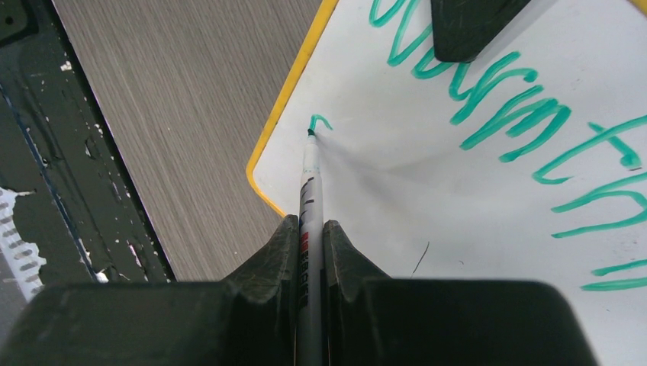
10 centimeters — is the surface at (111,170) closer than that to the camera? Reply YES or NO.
NO
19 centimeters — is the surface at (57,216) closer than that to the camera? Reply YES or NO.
NO
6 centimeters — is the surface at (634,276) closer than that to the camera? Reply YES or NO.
NO
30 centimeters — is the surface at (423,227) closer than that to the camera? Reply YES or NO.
YES
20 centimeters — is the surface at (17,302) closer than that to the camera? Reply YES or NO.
NO
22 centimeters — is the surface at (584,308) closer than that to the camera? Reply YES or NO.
YES
